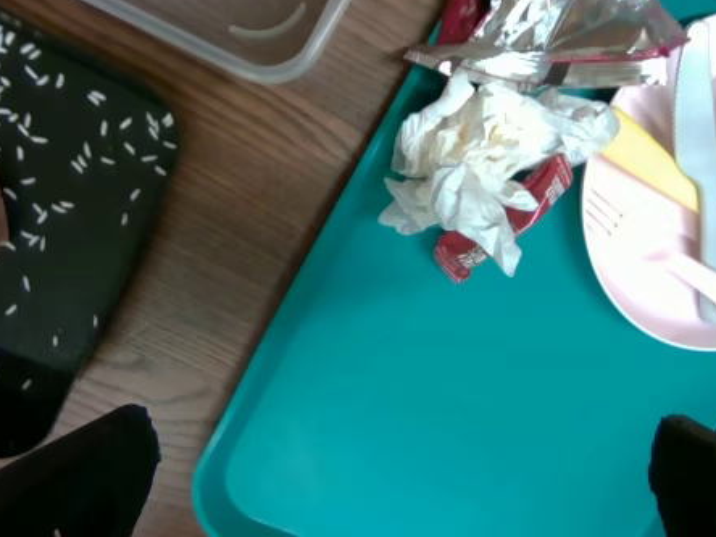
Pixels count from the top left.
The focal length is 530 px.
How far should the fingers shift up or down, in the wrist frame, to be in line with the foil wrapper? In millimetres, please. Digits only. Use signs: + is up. 57
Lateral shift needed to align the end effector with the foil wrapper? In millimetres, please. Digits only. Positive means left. -79
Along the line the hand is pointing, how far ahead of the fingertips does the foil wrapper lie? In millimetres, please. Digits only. 187
